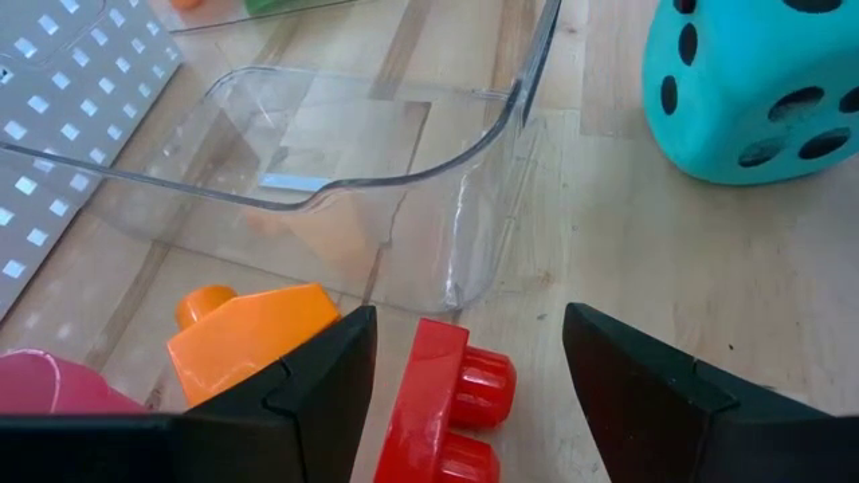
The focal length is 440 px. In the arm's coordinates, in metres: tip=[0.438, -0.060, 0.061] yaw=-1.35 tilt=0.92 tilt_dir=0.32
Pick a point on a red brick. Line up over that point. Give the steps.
Red brick: at (447, 411)
Spot straight below the gripper: (481, 376)
Offset right in the image: about -0.012 m
Offset up in the image: about -0.012 m
Image right, in the arm's axes = (cos(yaw), sin(yaw)) = (cos(-1.35), sin(-1.35)) = (0.219, -0.976)
Image up, in the arm's axes = (-sin(yaw), cos(yaw)) = (0.976, 0.219)
Move = offset right * image right + offset up * image up = -0.012 * (0.219, -0.976) + (-0.012) * (0.976, 0.219) = (-0.014, 0.009) m
Goal = tip + move = (0.438, -0.060) + (-0.014, 0.009) = (0.424, -0.051) m
Distance to move = sqrt((-0.014)^2 + 0.009^2) = 0.017 m
Already lined up (within 0.02 m)? 0.017 < 0.02, so yes
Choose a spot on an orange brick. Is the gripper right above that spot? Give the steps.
Orange brick: at (248, 329)
Spot straight below the gripper: (481, 376)
Offset right in the image: about -0.090 m
Offset up in the image: about 0.021 m
Image right, in the arm's axes = (cos(yaw), sin(yaw)) = (cos(-1.35), sin(-1.35)) = (0.219, -0.976)
Image up, in the arm's axes = (-sin(yaw), cos(yaw)) = (0.976, 0.219)
Move = offset right * image right + offset up * image up = -0.090 * (0.219, -0.976) + 0.021 * (0.976, 0.219) = (0.001, 0.092) m
Goal = tip + move = (0.438, -0.060) + (0.001, 0.092) = (0.439, 0.032) m
Distance to move = sqrt(0.001^2 + 0.092^2) = 0.092 m
Lined up (within 0.02 m)? 0.092 >= 0.02, so no
